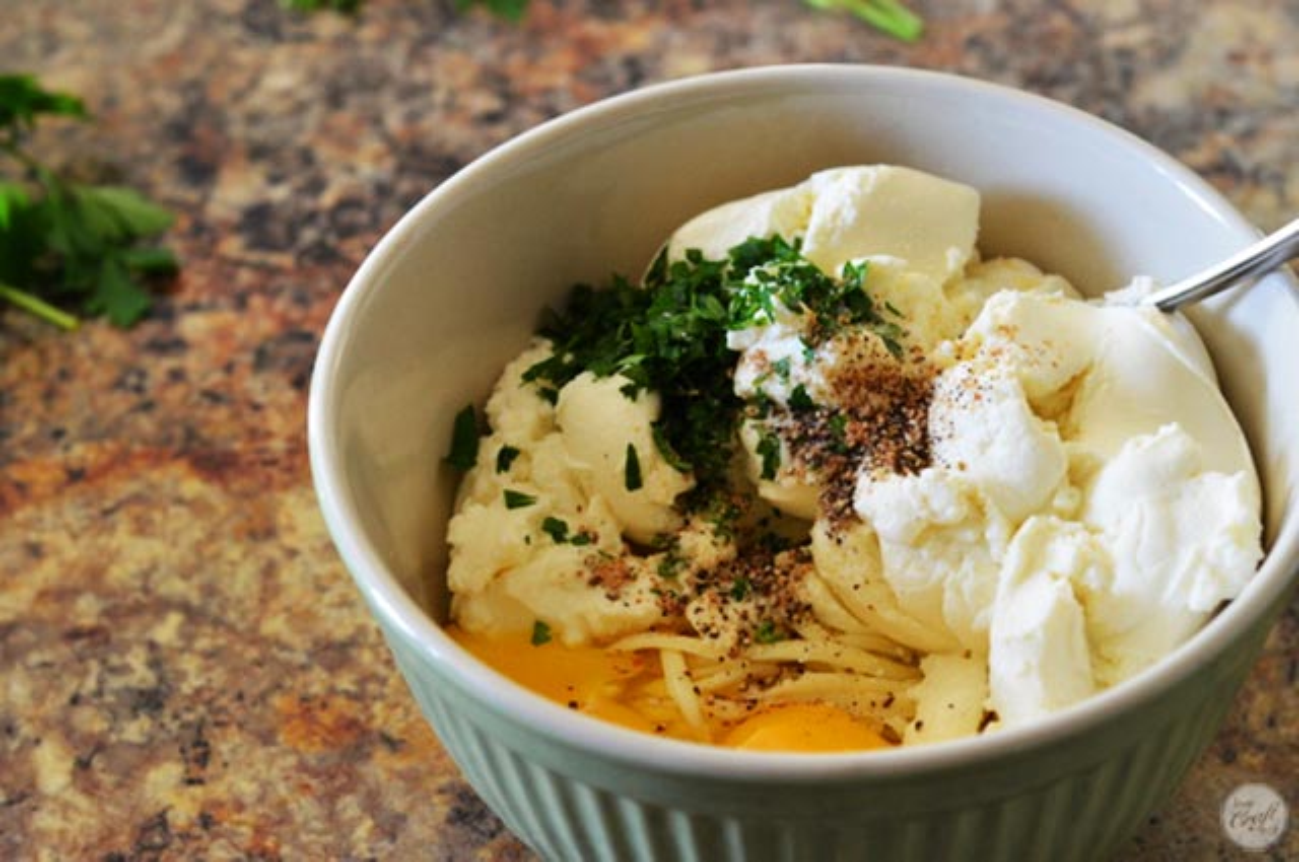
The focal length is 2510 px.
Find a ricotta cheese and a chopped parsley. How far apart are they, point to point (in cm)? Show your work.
Ricotta cheese: pixel (887, 471), depth ≈ 51.5 cm
Chopped parsley: pixel (695, 341), depth ≈ 54.7 cm
Difference across the image ≈ 4.8 cm
Depth difference = 54.7 - 51.5 = 3.2 cm
Distance = √(difference across the image² + depth difference²) = √(4.8² + 3.2²) = 5.8 cm
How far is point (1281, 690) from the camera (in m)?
0.582
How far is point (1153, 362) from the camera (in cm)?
52.3
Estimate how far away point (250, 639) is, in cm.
61.4
